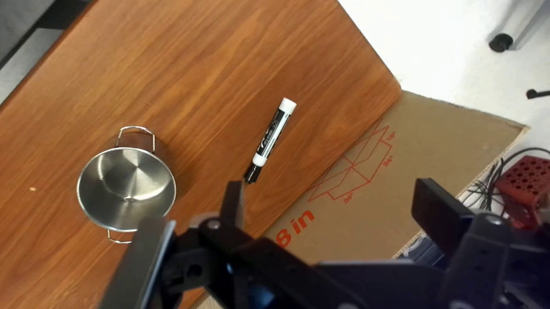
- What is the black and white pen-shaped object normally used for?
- Writing or drawing
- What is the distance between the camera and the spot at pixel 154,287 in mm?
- 86 mm
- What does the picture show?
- A robot gripper is above a wooden table holding a shiny metal pot and a marker, with cardboard printed in red beside the table.
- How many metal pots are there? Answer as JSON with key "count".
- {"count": 1}
